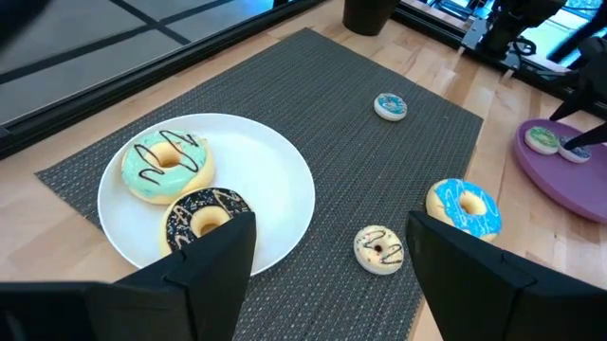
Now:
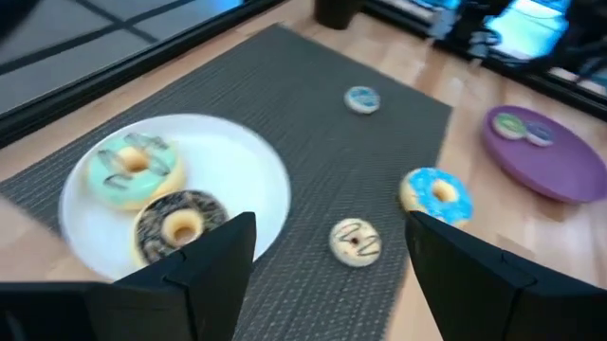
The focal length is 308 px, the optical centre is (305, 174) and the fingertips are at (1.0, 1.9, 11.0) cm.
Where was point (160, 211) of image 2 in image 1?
[189, 207]
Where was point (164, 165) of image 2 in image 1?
[194, 162]
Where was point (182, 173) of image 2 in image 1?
[211, 171]
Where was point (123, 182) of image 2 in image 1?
[155, 176]
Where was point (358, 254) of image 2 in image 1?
[381, 262]
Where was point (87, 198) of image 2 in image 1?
[121, 190]
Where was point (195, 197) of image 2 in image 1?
[223, 195]
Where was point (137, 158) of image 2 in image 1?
[169, 154]
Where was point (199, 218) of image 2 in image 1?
[225, 216]
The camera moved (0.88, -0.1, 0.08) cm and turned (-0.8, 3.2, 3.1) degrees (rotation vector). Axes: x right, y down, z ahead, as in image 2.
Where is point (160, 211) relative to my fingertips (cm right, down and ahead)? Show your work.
In image 1: (189, 207)
Lens distortion: small
Without the rotation = (189, 207) rotated by (0.8, -3.2, -3.1) degrees = (171, 210)
Shift in x = 171 - 160 = 11 px
Pixels from centre = 171 - 305 = -134 px
Depth = (focal length × move right - pixels from centre × move ahead) / shift = (308 × 0.88 - (-134) × 0.08) / 11 = (271.04 - (-10.72)) / 11 = 281.76 / 11 = 25.6 cm
Right of the camera = (x - centre x) × depth / focal length = (160 - 305) × 25.6 / 308 = -12.1 cm
Down from the camera = (y - centre y) × depth / focal length = (211 - 174) × 25.6 / 308 = 3.1 cm
From the fingertips = (right, down, depth) - fingertips = (-12.1, 3.1, 25.6) - (1.0, 1.9, 11.0) = (-13.1, 1.2, 14.6) cm
Would the fingertips close on that exact spot? no
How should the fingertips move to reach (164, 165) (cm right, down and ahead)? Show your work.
In image 1: (194, 162)
Lens distortion: small
Without the rotation = (194, 162) rotated by (0.8, -3.2, -3.1) degrees = (173, 164)
Shift in x = 173 - 164 = 9 px, too small to triangulate
Depth by eye ≈ 27.4 cm
Right of the camera = (x - centre x) × depth / focal length = (164 - 305) × 27.4 / 308 = -12.5 cm
Down from the camera = (y - centre y) × depth / focal length = (165 - 174) × 27.4 / 308 = -0.8 cm
From the fingertips = (right, down, depth) - fingertips = (-12.5, -0.8, 27.4) - (1.0, 1.9, 11.0) = (-13.5, -2.7, 16.4) cm
Would the fingertips close on that exact spot? no
